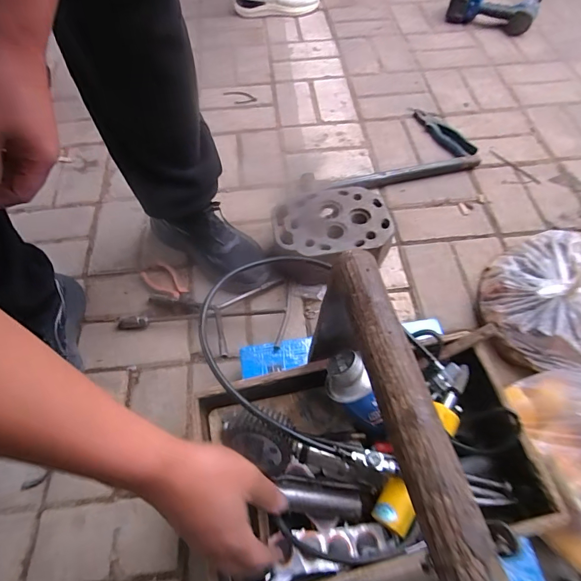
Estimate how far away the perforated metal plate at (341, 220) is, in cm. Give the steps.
Endpoints: (272, 218), (394, 226)
True size ≈ 21.6 cm
Size in pixels = √((394 - 272)² + (226 - 218)²) = 122 px
Focal length ≈ 390 px
Depth = focal length · true size / size in pixels = 390 · 21.6 / 122 = 69.0 cm
